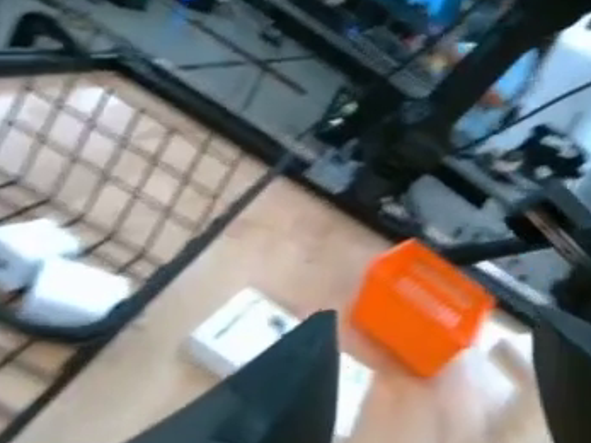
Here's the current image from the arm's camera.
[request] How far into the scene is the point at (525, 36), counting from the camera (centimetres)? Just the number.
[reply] 57.7
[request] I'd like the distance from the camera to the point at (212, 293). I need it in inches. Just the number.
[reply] 16.6
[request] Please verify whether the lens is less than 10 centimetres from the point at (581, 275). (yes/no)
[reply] No.
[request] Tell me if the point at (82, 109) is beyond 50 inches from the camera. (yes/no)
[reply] No.
